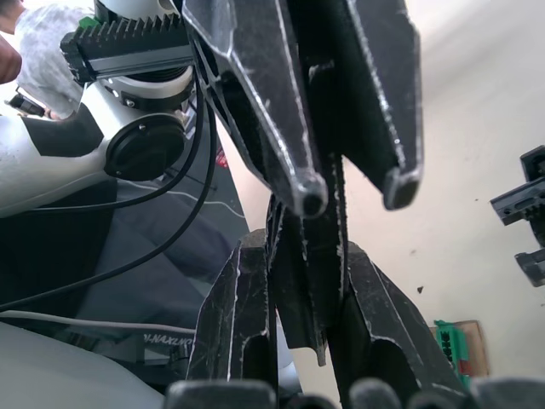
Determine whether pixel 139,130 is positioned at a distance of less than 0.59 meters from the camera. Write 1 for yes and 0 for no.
1
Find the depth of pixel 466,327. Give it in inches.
The camera is 7.2 inches from pixel 466,327.
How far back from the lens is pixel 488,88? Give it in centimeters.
23.5 centimeters.
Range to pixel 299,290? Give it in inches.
Depth: 2.7 inches.
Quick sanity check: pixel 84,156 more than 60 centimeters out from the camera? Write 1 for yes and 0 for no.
0
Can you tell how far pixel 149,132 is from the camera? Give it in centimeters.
Close to 24.4 centimeters.
